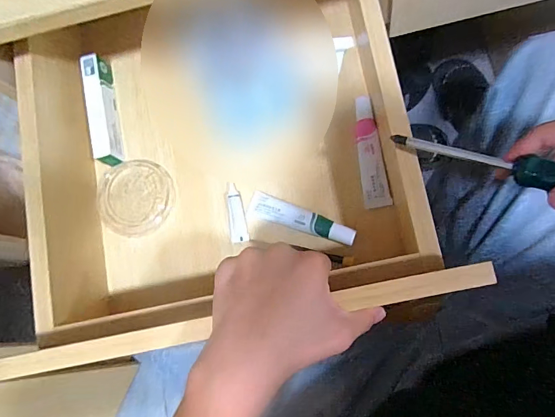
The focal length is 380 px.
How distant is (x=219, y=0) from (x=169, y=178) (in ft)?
0.616

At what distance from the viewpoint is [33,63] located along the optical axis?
0.420m

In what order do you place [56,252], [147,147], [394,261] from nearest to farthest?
[394,261], [56,252], [147,147]

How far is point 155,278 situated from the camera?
0.426m

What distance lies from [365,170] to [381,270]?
0.126 m

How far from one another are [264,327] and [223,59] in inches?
11.97

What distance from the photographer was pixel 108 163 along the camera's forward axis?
45.3cm

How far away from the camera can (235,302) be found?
0.809ft

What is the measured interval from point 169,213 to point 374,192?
0.226 metres

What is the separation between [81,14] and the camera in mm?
350

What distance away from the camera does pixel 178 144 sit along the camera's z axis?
44.8 centimetres

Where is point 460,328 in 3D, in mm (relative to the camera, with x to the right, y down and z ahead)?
(204, 133, 396)

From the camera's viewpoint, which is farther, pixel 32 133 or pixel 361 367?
pixel 361 367

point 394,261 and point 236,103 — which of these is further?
point 236,103

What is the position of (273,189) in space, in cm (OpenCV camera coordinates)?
(-0.3, -2.0, 42.4)

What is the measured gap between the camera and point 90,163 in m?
0.460

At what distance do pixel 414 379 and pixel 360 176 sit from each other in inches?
8.88

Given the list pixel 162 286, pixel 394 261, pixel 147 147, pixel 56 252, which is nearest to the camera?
pixel 394 261

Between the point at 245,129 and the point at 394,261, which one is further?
the point at 245,129

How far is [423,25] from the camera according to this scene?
46.1cm

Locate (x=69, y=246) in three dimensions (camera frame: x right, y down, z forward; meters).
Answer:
(-0.200, 0.038, 0.397)

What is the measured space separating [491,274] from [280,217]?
0.706 ft

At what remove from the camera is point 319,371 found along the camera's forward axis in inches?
18.08
